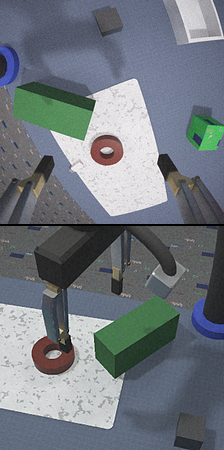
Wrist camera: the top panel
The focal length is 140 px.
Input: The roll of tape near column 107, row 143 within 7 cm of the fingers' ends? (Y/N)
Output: N.
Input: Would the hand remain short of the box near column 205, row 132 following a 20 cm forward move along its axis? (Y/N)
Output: N.
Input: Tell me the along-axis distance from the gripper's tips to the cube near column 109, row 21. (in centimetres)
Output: 12 cm.
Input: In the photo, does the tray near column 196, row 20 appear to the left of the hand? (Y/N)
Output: N.
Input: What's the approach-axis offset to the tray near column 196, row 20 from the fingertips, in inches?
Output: 6 in.
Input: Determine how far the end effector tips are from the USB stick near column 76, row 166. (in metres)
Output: 0.22 m.
